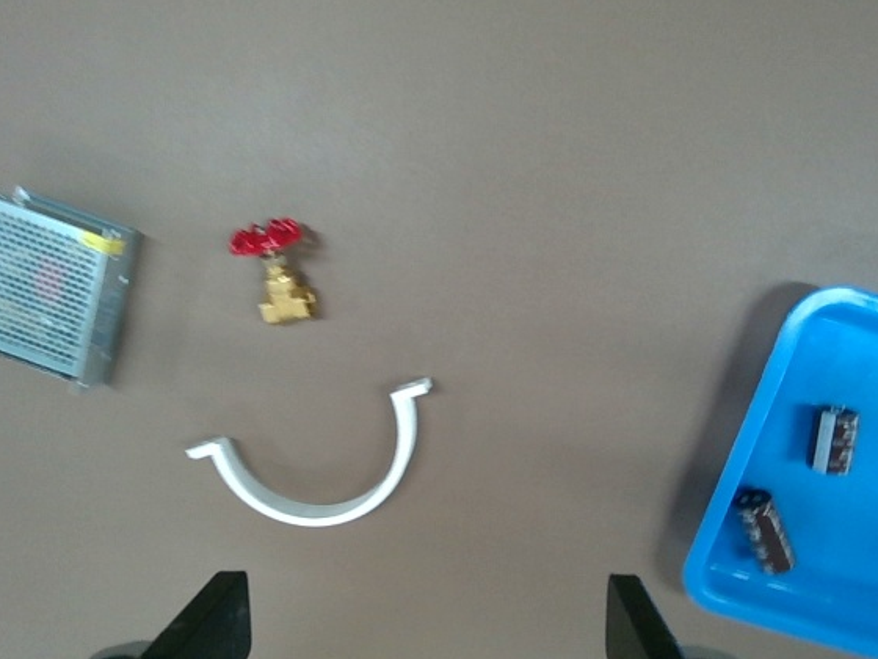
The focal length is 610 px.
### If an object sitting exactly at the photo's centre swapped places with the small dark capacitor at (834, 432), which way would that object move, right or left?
Right.

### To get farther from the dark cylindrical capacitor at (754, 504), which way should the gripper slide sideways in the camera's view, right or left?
Left.

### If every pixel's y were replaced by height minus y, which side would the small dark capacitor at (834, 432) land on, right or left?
Right.

